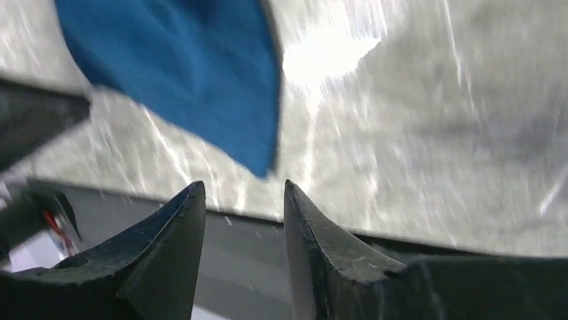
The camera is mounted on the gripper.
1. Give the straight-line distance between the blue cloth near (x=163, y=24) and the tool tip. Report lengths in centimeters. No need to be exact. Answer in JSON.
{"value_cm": 11}
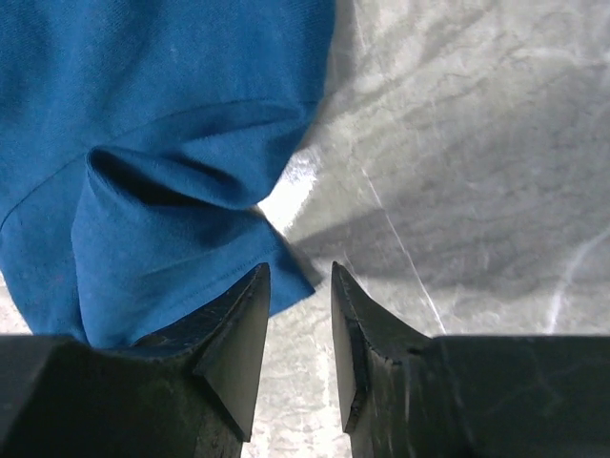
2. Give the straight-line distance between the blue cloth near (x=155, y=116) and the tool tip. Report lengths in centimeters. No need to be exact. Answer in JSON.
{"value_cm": 8}
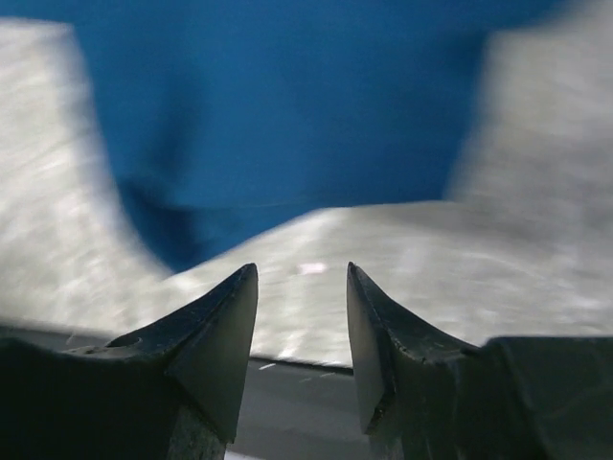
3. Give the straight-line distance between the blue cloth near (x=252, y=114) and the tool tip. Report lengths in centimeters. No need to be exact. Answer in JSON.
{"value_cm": 7}
